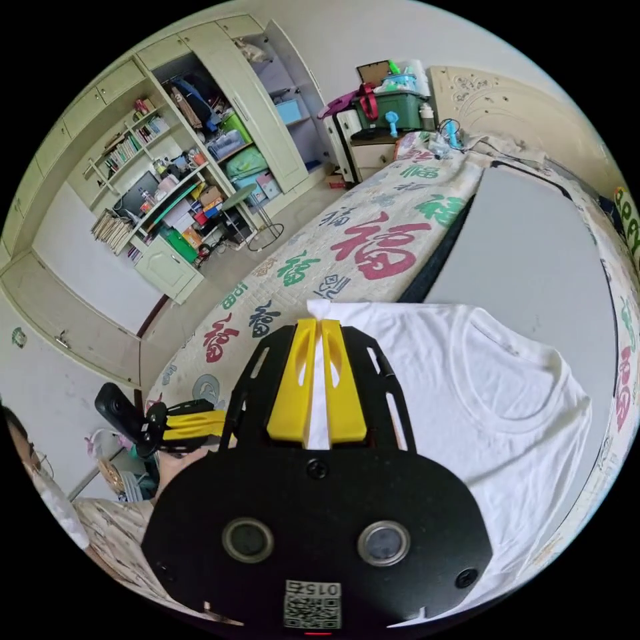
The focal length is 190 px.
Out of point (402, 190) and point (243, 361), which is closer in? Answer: Point (243, 361)
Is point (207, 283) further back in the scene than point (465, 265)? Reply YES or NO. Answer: YES
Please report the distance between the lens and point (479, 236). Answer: 41.8 cm
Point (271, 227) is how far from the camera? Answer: 257.5 cm
